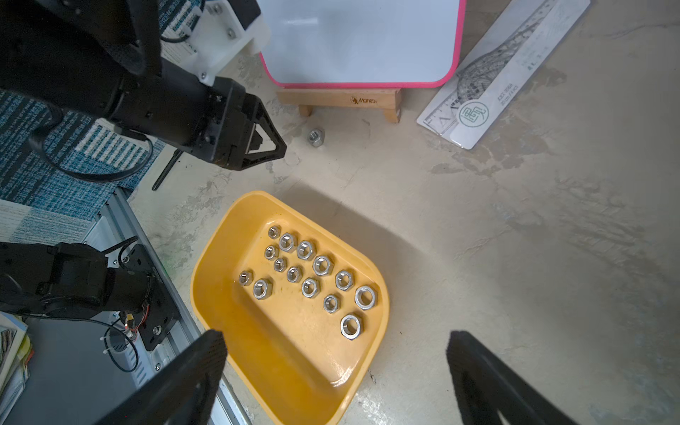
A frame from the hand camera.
range to point (566, 46) ... 281 mm.
point (220, 134) ↔ point (566, 46) distance ... 394 mm.
distance between point (587, 49) and point (228, 238) ... 489 mm.
